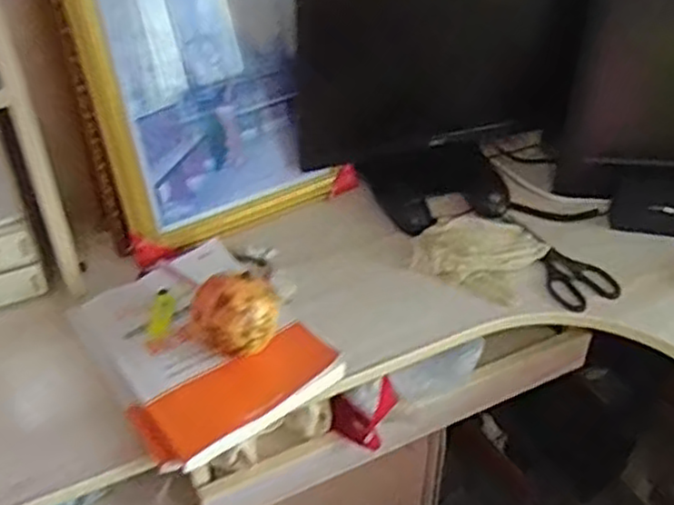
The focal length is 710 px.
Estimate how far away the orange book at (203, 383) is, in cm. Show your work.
Edge pixels: (149, 455), (335, 348)
Physical span: about 25.9 cm
Apparent span = sqrt((335 - 149)^2 + (455 - 348)^2) = 215 px
Depth = focal length * physical span / apparent span = 710 * 25.9 / 215 = 85.5 cm
